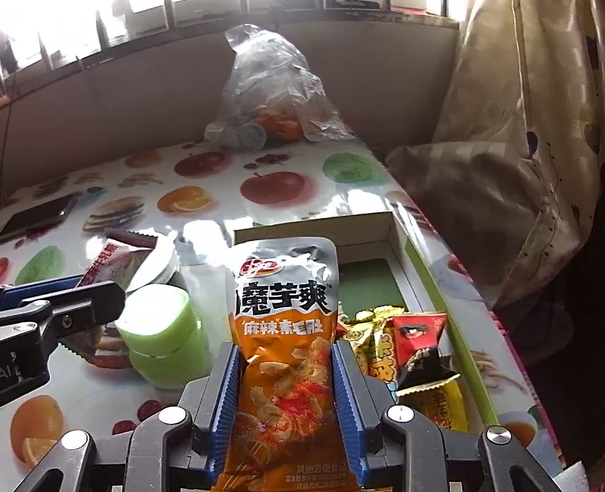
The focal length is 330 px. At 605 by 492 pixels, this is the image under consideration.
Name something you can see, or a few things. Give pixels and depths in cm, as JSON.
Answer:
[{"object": "orange konjac pouch", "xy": [283, 367], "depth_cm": 11.0}]

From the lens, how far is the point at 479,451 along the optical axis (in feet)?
0.207

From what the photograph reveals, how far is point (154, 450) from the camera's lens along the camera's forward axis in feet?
0.194

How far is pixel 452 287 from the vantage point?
270mm

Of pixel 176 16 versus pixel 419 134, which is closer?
pixel 176 16

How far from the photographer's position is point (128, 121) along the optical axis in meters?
0.558

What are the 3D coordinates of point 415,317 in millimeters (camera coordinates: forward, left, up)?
(214, -77, -48)

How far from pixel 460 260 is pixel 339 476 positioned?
0.556 metres

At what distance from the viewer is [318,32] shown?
0.535 meters

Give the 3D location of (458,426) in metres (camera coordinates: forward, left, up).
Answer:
(0.159, -0.094, -0.104)

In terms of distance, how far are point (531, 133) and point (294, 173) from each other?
39.7 cm

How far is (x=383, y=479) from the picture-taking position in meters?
0.063

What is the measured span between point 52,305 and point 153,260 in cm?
12.9

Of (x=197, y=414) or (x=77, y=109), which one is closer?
(x=197, y=414)

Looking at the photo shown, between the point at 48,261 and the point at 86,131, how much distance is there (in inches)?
13.80

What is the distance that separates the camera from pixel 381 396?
0.088m

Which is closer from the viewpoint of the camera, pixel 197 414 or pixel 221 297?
pixel 197 414

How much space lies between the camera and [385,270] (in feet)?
0.948
